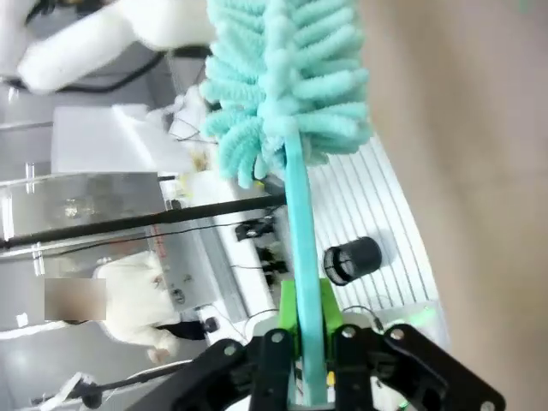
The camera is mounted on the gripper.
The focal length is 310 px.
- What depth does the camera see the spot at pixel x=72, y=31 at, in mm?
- about 446 mm
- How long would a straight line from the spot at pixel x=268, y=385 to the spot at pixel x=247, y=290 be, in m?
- about 0.811 m
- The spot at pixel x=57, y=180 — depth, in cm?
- about 247.1 cm
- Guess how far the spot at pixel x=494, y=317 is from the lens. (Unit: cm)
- about 29.7 cm
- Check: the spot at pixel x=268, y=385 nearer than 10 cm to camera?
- yes
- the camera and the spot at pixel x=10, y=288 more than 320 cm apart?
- no
